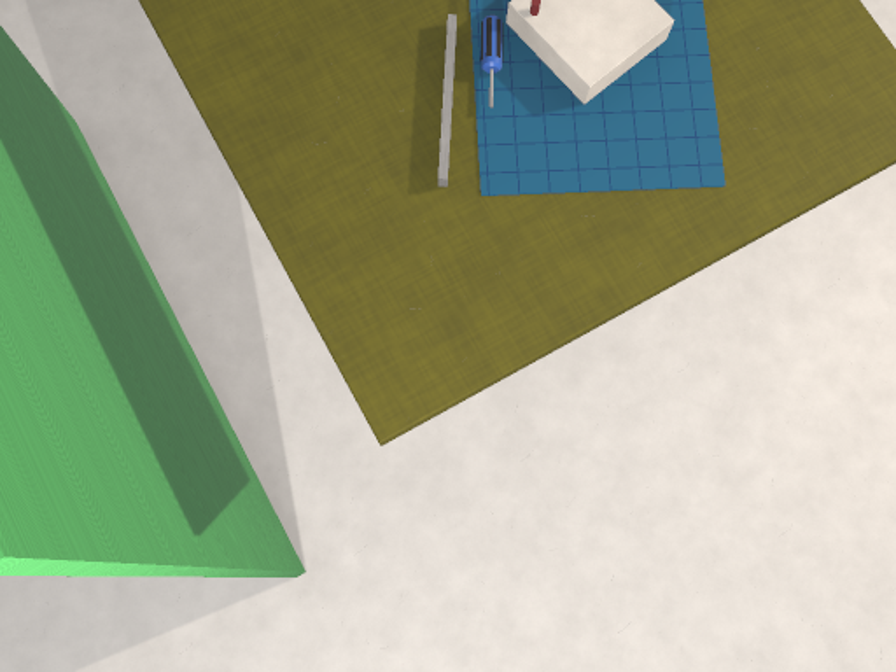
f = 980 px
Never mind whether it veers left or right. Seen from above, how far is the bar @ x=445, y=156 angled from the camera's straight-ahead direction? 0 degrees
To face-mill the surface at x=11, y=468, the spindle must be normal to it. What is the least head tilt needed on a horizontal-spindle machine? 0 degrees
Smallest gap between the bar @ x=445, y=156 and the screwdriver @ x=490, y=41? 1 inch
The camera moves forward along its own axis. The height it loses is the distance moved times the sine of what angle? 76 degrees
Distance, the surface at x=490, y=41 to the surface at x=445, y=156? 5 inches
